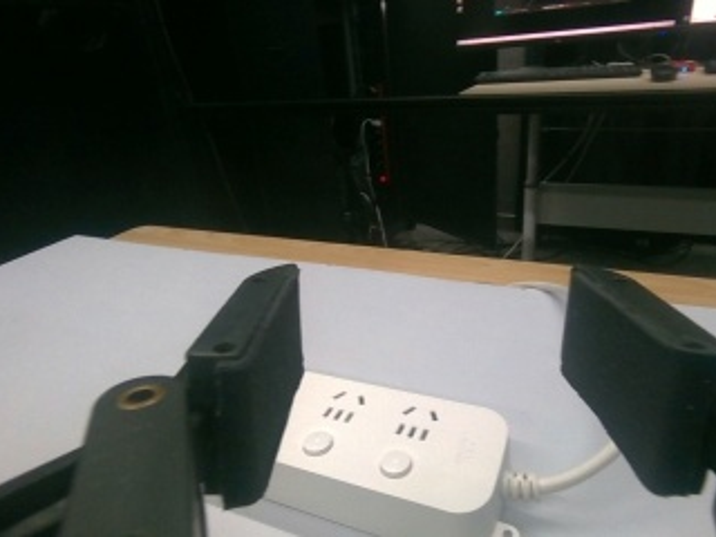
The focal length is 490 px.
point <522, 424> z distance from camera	28cm.
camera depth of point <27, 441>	31cm.
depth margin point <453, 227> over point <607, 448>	194cm.
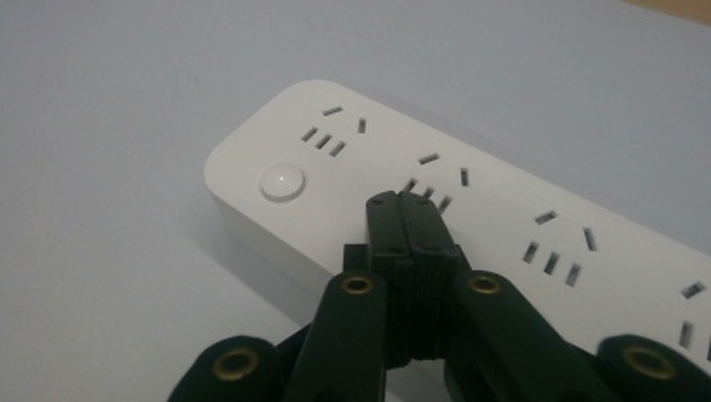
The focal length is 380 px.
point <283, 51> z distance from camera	22cm.
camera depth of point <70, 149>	18cm.
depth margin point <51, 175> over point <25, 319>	4cm.
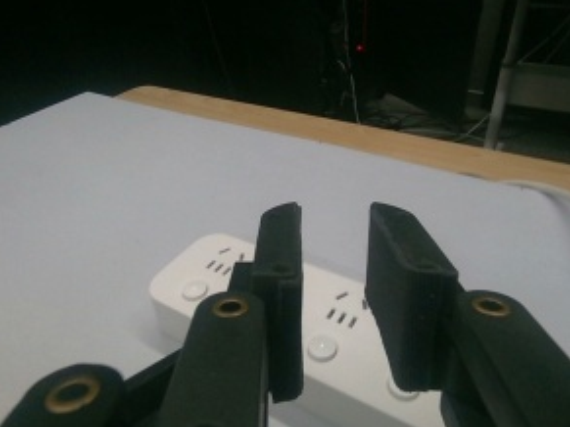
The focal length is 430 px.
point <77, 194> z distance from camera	40cm.
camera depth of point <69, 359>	25cm.
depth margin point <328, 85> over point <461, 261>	170cm.
